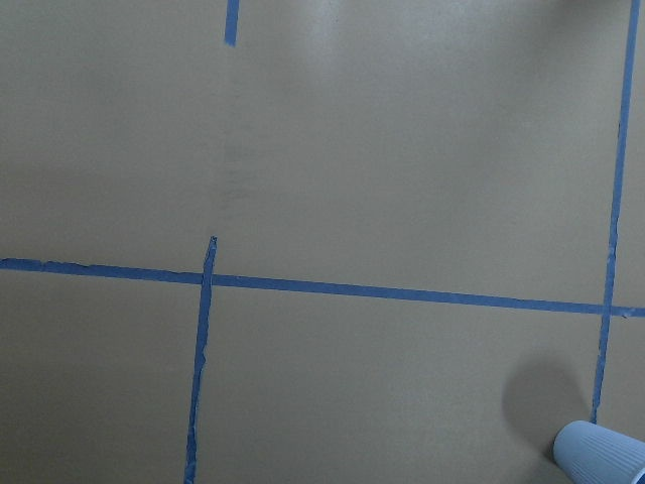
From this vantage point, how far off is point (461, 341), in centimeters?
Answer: about 45.6cm
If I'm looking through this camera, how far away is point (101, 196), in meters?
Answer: about 0.398m
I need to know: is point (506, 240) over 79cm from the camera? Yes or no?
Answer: no
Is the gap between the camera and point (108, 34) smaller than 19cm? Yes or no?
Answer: no
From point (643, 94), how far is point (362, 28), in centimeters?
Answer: about 30.4cm
